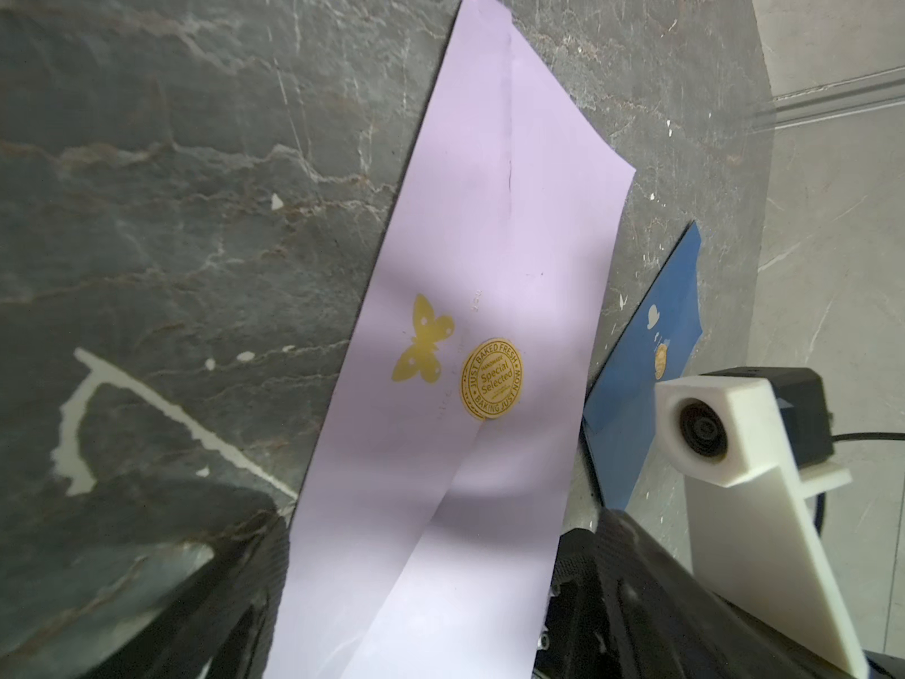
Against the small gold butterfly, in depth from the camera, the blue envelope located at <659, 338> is farther.
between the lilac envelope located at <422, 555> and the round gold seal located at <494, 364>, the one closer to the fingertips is the lilac envelope.
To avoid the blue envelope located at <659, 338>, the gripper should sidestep left.
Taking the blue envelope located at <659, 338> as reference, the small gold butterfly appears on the left side in the photo.
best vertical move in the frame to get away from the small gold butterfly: down
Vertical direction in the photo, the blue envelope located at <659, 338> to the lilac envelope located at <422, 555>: down.
